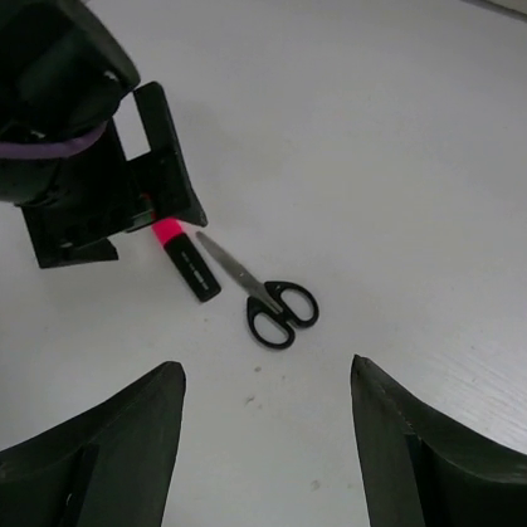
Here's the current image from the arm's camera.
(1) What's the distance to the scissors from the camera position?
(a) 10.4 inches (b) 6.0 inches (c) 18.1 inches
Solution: (c) 18.1 inches
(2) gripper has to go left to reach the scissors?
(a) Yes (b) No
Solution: (a) Yes
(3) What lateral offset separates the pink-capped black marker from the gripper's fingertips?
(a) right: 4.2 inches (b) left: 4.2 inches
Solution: (b) left: 4.2 inches
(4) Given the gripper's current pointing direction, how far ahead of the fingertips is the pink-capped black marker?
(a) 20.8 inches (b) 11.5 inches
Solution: (b) 11.5 inches
